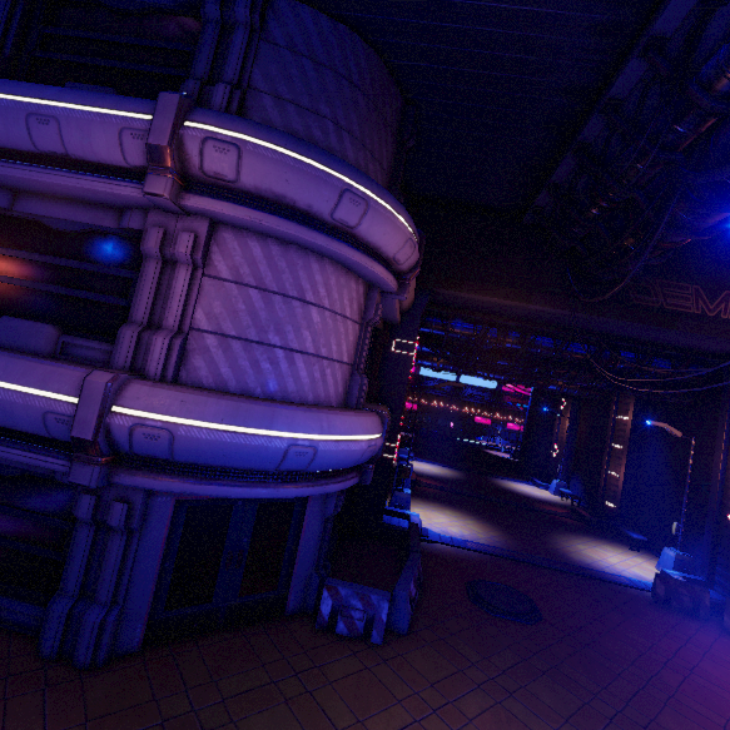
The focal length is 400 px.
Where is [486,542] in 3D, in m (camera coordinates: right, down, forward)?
(4.91, 7.13, 16.25)

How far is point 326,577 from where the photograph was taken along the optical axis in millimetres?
9565

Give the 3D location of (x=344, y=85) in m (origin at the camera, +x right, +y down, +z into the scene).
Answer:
(-0.40, -5.75, 8.05)

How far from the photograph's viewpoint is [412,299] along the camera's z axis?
1414 centimetres

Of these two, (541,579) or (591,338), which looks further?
(591,338)

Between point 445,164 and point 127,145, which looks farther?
point 445,164

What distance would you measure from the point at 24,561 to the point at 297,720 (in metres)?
5.61

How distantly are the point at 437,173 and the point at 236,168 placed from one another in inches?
338

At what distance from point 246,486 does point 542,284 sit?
12.3m

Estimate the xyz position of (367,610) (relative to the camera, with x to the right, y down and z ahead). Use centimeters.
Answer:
(7, 529, 887)

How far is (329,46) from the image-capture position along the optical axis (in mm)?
7855

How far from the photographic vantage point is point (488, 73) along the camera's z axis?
8.67 m

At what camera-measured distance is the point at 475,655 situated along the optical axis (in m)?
8.92

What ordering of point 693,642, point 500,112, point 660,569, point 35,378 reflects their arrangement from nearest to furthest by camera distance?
point 35,378 < point 500,112 < point 693,642 < point 660,569

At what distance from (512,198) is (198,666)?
597 inches

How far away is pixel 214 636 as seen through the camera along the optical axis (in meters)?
8.04

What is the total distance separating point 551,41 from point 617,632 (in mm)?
14529

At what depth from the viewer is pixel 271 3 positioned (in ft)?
24.7

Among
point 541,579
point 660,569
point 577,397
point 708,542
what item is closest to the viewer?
point 541,579

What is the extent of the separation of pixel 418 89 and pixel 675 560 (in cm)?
1972

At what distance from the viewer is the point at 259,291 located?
7.56 metres

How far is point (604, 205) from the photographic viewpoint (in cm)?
1055

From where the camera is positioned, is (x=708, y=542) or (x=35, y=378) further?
(x=708, y=542)
